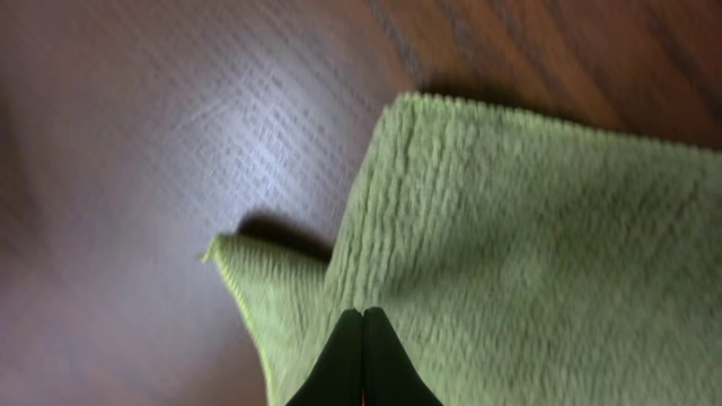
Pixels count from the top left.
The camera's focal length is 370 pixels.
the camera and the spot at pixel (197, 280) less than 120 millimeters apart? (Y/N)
N
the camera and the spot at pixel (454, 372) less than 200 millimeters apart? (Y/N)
Y
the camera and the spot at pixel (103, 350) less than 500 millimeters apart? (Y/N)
Y
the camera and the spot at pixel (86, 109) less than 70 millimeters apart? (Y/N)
N
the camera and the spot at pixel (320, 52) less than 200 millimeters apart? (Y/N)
Y
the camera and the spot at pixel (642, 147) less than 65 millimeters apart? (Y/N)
N
